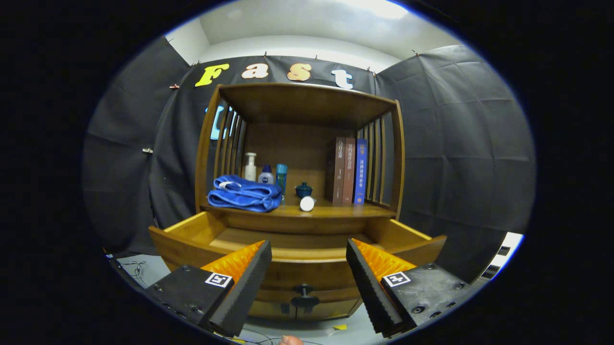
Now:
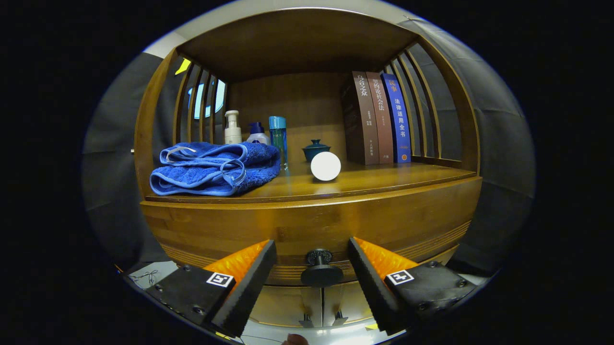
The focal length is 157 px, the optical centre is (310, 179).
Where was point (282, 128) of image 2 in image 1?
[284, 173]
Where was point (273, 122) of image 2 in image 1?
[279, 168]
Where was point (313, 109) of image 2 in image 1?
[306, 157]
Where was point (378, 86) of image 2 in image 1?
[351, 150]
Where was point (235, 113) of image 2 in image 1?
[254, 155]
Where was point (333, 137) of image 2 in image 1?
[316, 179]
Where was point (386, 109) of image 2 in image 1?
[352, 168]
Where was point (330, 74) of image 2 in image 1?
[324, 129]
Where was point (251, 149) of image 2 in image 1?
[272, 191]
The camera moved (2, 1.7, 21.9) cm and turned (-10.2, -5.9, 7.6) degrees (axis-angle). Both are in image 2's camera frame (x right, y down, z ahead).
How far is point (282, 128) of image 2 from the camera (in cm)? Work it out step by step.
Match in image 1: (284, 173)
Lens distortion: too large to triangulate
Estimated depth ≈ 33.9 cm
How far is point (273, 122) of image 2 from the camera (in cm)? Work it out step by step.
Match in image 1: (279, 168)
Lens distortion: too large to triangulate
Estimated depth ≈ 32.9 cm
